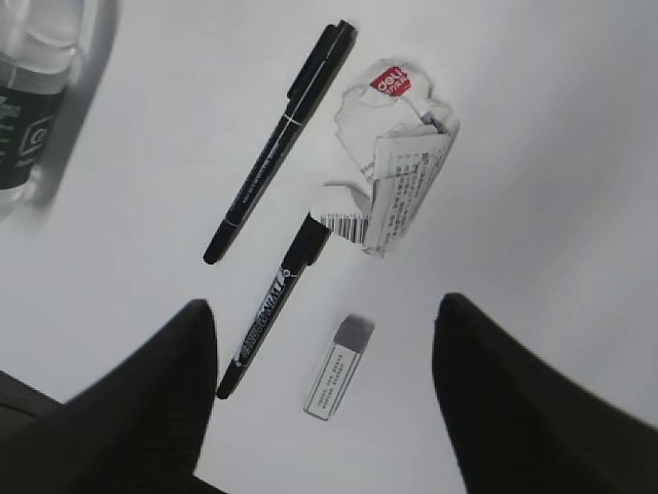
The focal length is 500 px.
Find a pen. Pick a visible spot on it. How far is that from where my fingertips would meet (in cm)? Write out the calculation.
Where the fingertips would meet: at (326, 334), depth ≈ 12.1 cm
Pen: at (332, 48), depth ≈ 22.8 cm
Ahead = object depth − fingertip depth = 22.8 − 12.1 = 10.7 cm
Right of the fingertips ≈ 0.2 cm
Down from the fingertips ≈ -10.6 cm
Total distance = √(ahead² + right² + down²) = √(10.7² + 0.2² + (-10.6)²) = 15.1 cm
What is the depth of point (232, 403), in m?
0.299
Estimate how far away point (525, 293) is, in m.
0.248
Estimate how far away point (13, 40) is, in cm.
22.2
